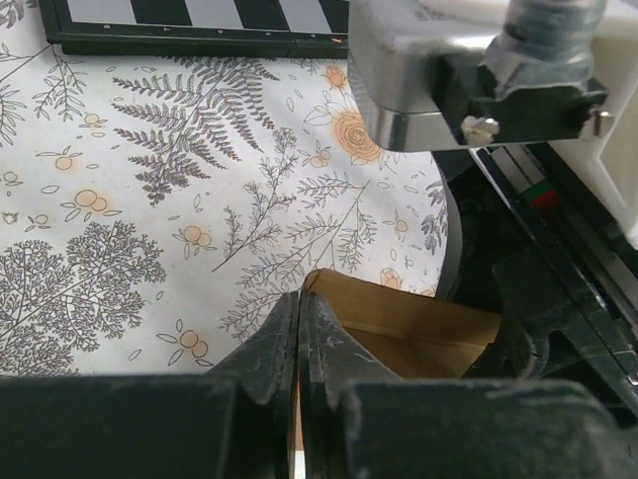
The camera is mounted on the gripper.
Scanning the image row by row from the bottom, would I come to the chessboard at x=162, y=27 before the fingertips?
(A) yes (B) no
B
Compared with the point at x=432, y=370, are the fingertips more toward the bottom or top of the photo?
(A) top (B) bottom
A
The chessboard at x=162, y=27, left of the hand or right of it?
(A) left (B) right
A
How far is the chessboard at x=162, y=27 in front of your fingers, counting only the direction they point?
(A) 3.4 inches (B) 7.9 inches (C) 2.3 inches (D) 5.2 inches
B
